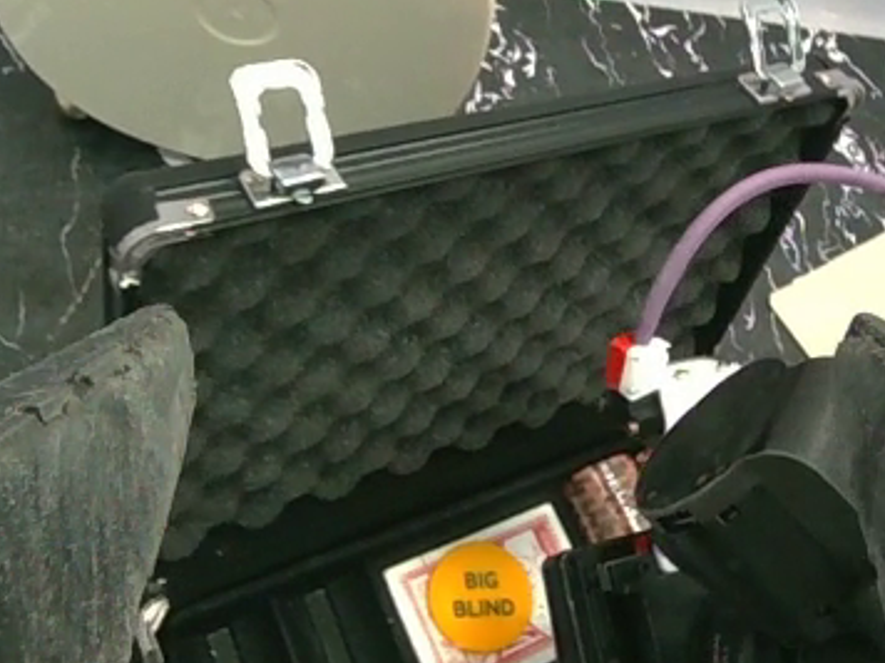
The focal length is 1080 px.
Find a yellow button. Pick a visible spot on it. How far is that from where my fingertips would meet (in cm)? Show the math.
Where the fingertips would meet: pixel (510, 336), depth ≈ 14.9 cm
Yellow button: pixel (478, 577), depth ≈ 48.4 cm
Forward = object depth − fingertip depth = 48.4 − 14.9 = 33.5 cm
Right of the fingertips ≈ -2.0 cm
Down from the fingertips ≈ 14.9 cm
Straight-line distance = √(forward² + right² + down²) = √(33.5² + (-2.0)² + 14.9²) = 36.7 cm
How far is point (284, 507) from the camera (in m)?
0.457
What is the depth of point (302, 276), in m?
0.358
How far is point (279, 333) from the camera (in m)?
0.375
